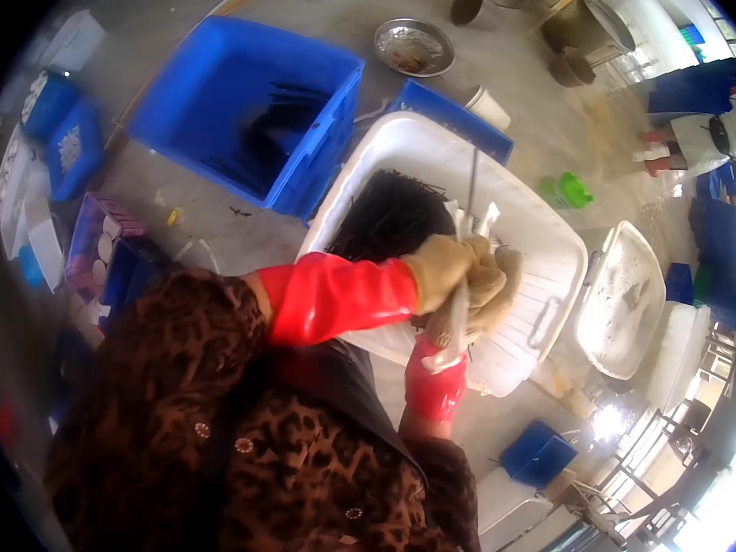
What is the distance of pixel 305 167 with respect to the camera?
70.3cm

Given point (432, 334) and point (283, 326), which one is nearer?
point (283, 326)

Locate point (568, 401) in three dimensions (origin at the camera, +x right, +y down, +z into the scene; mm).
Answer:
(1311, 823, 1383)

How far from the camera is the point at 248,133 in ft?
2.359

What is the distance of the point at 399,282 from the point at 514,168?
1333mm

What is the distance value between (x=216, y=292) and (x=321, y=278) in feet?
0.363

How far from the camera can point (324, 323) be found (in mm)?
290

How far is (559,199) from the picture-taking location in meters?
1.156

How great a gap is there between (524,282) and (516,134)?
91.2cm

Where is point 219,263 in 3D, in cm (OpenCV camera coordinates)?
(-67.9, -6.3, 116.9)

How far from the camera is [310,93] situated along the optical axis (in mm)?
655

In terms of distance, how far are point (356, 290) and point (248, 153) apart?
0.676 m

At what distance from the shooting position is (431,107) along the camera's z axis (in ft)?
3.408

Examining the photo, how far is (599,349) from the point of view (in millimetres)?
960

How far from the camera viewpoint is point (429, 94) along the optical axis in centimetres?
93.8

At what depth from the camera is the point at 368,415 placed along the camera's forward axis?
0.280 metres

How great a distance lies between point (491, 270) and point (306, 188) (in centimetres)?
62.0

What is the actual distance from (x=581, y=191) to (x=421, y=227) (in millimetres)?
841

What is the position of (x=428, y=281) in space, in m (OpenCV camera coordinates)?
(0.067, 0.006, 0.310)
